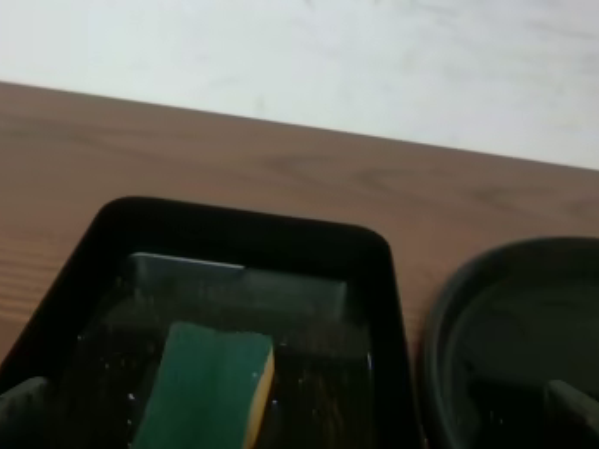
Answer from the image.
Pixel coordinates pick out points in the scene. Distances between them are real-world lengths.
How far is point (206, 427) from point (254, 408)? 0.027 m
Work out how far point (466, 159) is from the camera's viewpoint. 0.595 m
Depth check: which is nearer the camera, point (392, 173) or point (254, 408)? point (254, 408)
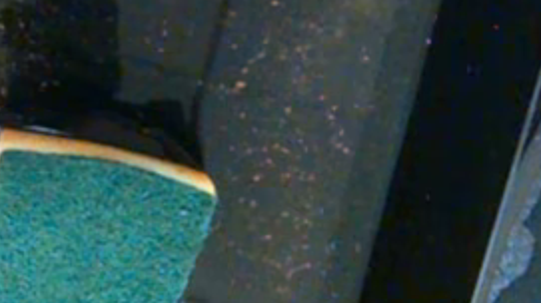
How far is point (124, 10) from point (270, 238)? 0.080 m
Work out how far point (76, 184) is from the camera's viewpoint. 0.147 m
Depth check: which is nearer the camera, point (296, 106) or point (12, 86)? point (12, 86)
